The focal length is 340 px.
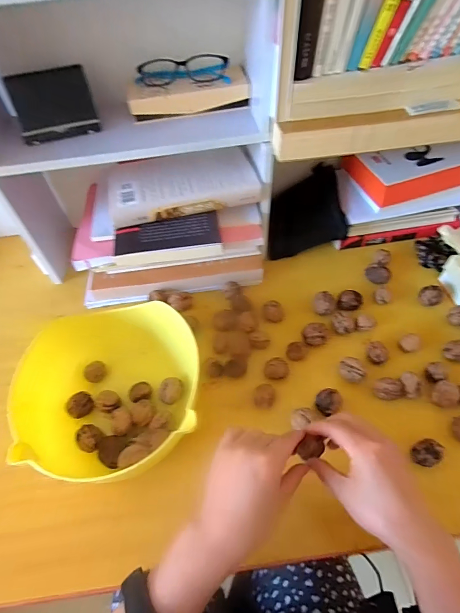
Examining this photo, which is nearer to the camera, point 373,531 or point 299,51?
point 373,531

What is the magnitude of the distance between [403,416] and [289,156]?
365 mm

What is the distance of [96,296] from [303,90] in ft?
1.384

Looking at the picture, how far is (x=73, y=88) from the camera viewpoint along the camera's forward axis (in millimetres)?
467

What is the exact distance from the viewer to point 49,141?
467mm

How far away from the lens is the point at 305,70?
15.28 inches

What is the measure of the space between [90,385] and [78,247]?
0.207 metres

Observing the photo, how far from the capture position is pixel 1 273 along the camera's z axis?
0.627 m

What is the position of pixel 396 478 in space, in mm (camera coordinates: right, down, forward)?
(136, 141, 281)

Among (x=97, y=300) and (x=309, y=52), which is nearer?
(x=309, y=52)

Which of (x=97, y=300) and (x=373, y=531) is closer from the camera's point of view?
(x=373, y=531)

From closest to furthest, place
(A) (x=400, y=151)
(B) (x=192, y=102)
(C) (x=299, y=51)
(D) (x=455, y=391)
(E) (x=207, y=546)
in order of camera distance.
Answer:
(E) (x=207, y=546), (C) (x=299, y=51), (D) (x=455, y=391), (B) (x=192, y=102), (A) (x=400, y=151)

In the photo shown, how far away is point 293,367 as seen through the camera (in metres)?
0.510

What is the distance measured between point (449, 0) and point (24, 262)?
0.735 meters

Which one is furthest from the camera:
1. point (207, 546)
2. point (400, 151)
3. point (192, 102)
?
point (400, 151)

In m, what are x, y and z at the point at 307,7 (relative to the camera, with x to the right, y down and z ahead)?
(0.077, -0.299, 0.344)

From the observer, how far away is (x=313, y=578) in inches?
18.96

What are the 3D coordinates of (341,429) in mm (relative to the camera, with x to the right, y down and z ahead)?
(103, 114, 317)

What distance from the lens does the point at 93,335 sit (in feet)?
1.588

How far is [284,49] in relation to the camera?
0.361 metres

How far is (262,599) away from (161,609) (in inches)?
12.50

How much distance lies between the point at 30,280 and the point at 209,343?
39.8 cm

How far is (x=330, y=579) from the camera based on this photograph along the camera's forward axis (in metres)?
0.481
